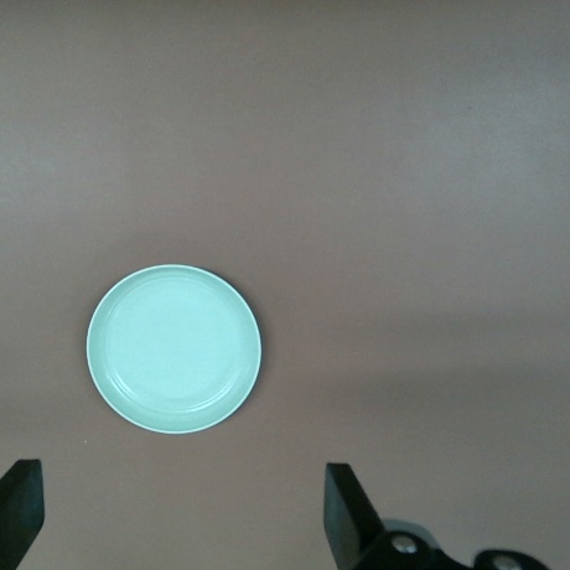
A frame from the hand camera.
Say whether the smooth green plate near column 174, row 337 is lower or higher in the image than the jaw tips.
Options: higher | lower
higher
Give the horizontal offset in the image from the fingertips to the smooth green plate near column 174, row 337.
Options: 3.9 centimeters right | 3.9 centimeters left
3.9 centimeters left
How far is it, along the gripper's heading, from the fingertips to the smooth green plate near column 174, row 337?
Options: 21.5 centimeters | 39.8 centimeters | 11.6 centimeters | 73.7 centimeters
39.8 centimeters
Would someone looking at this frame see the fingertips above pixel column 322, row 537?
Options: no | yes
yes
